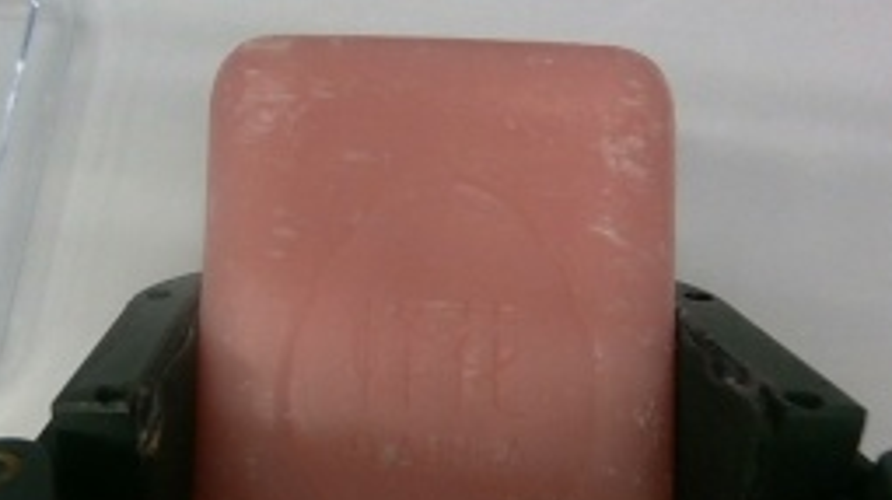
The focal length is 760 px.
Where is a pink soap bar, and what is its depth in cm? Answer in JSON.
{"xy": [432, 498], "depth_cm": 6.9}
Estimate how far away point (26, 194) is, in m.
0.219
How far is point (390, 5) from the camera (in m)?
0.215
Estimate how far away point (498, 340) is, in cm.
6.8
